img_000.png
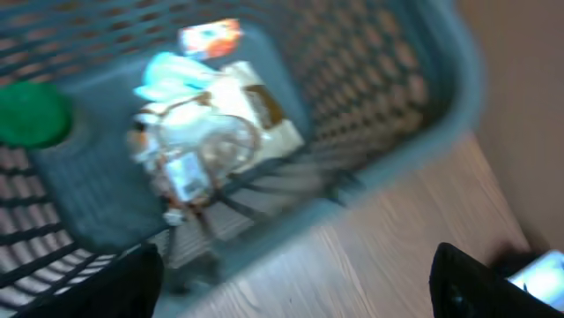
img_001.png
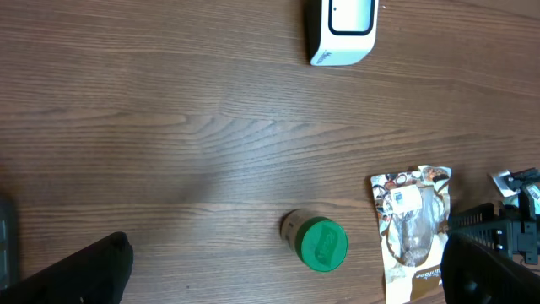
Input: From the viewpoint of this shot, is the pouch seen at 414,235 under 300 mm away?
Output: no
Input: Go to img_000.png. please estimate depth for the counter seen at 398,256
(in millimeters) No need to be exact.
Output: 504 mm
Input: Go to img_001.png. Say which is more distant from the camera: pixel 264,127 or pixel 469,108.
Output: pixel 469,108
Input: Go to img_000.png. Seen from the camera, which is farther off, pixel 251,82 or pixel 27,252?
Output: pixel 251,82
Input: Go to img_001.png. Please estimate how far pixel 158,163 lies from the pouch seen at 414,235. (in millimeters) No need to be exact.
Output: 419 mm
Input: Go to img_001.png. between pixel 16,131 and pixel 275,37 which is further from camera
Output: pixel 275,37
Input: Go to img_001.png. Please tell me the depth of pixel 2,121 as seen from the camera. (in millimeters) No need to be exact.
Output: 329 mm
